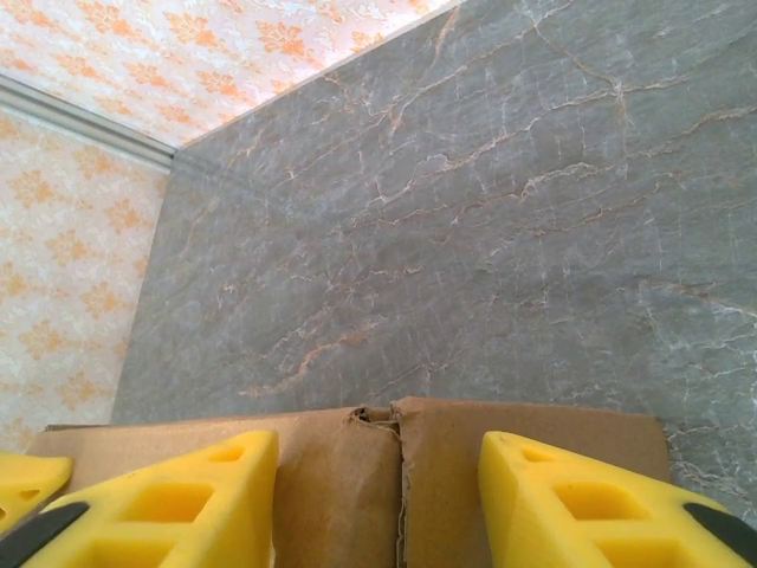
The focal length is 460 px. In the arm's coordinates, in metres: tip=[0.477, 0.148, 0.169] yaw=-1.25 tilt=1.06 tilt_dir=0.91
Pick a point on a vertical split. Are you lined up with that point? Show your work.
Vertical split: pixel (399, 475)
Going straight down, the gripper lands at: (385, 454)
Offset right in the picture ≈ 0.008 m
Offset up in the picture ≈ -0.004 m
Picture right, in the arm's axes = (cos(yaw), sin(yaw)) = (cos(-1.25), sin(-1.25)) = (0.315, -0.949)
Picture up, in the arm's axes = (-sin(yaw), cos(yaw)) = (0.949, 0.315)
Move = offset right · picture right + offset up · picture up = 0.008 · (0.315, -0.949) + (-0.004) · (0.949, 0.315) = (-0.001, -0.009) m
Goal = tip + move = (0.477, 0.148) + (-0.001, -0.009) = (0.476, 0.139) m
Length of the move = √((-0.001)² + (-0.009)²) = 0.009 m
Lined up (within 0.02 m)? 0.009 < 0.02, so yes
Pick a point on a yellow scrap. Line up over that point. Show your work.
Yellow scrap: pixel (26, 479)
Going straight down, the gripper lands at: (385, 454)
Offset right in the picture ≈ -0.181 m
Offset up in the picture ≈ -0.011 m
Picture right, in the arm's axes = (cos(yaw), sin(yaw)) = (cos(-1.25), sin(-1.25)) = (0.315, -0.949)
Picture up, in the arm's axes = (-sin(yaw), cos(yaw)) = (0.949, 0.315)
Move = offset right · picture right + offset up · picture up = -0.181 · (0.315, -0.949) + (-0.011) · (0.949, 0.315) = (-0.067, 0.168) m
Goal = tip + move = (0.477, 0.148) + (-0.067, 0.168) = (0.410, 0.316) m
Length of the move = √((-0.067)² + 0.168²) = 0.181 m
Lined up already (within 0.02 m)? 0.181 ≥ 0.02, so no
